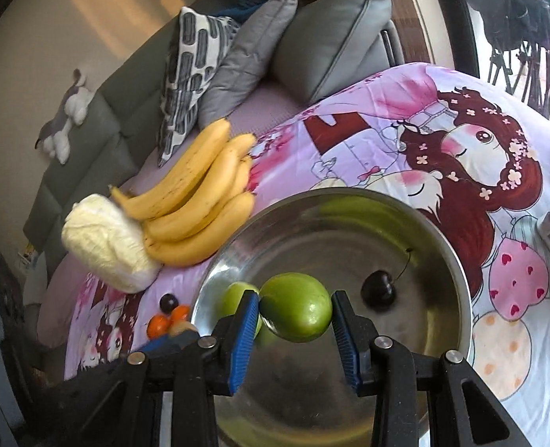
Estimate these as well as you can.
Next: the surface at (295, 74) or the surface at (317, 271), which is closer to the camera?
Answer: The surface at (317, 271).
Is the surface at (442, 340) located more distant from the camera compared to the surface at (382, 179)?
Answer: No.
How far does the surface at (223, 136) lie from the point of view of this shot? Measure in centimetres. Round it.
Answer: About 28 centimeters.
Which one's further back, the surface at (366, 254) or the surface at (173, 302)?
Answer: The surface at (173, 302).
distance the surface at (442, 340) and the surface at (366, 254)
Measure in centimetres. Round it.
Answer: About 10 centimeters.
how far is it the surface at (317, 271) to the surface at (295, 74)
Measure in centimetres. Round it.
Answer: About 41 centimeters.
The surface at (382, 179) is how far from the surface at (173, 302)? Measure in centimetres. Round it.
Answer: About 28 centimeters.
